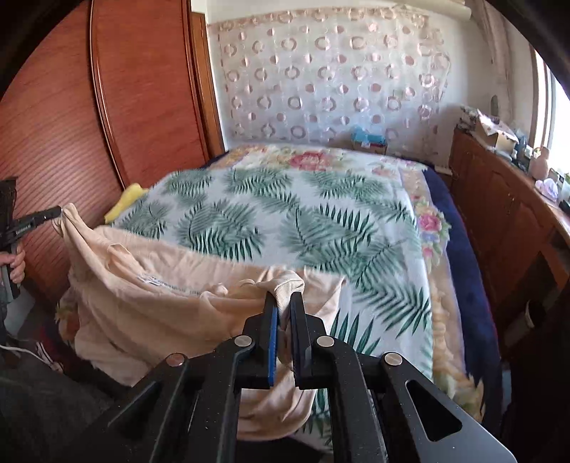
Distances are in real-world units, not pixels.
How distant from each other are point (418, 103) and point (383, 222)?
1.935 m

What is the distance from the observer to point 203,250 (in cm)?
32.9

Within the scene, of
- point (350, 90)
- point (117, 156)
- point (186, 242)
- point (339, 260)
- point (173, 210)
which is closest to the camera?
point (339, 260)

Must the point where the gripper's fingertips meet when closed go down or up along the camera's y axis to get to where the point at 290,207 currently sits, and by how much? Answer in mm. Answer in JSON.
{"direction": "up", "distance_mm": 101}

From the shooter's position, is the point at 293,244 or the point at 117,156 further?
the point at 117,156

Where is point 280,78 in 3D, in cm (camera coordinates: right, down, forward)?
(-2.6, -161.4, 170.2)

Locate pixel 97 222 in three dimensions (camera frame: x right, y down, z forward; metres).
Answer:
(-0.895, -0.103, 0.781)

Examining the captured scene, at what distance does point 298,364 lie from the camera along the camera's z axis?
0.231ft

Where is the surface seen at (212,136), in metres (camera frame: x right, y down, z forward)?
(-0.519, -0.788, 1.423)

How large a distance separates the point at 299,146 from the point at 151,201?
1255 millimetres

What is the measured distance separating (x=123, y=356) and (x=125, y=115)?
44.50 inches

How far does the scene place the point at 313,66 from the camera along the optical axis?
153.4 centimetres

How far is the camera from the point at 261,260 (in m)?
0.303

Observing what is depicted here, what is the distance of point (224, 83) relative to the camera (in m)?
1.859

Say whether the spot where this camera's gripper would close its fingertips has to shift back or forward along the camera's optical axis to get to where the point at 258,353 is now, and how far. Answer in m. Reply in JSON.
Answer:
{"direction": "back", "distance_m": 0.054}

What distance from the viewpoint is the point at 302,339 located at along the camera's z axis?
3.24 inches

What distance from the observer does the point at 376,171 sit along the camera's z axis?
110.9 centimetres

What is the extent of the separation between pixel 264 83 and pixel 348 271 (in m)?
2.247

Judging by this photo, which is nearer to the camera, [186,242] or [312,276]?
[312,276]

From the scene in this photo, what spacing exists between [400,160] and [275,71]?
146.8cm

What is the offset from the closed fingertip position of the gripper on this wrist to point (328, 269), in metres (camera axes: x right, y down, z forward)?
(0.058, -0.004, 0.150)

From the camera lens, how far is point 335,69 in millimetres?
1499

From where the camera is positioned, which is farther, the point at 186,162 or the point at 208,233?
the point at 186,162

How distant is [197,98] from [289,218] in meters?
1.371

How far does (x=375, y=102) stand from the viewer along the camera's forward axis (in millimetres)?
1589

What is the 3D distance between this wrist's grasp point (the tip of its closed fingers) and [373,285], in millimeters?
167

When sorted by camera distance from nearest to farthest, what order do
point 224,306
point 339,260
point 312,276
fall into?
1. point 224,306
2. point 312,276
3. point 339,260
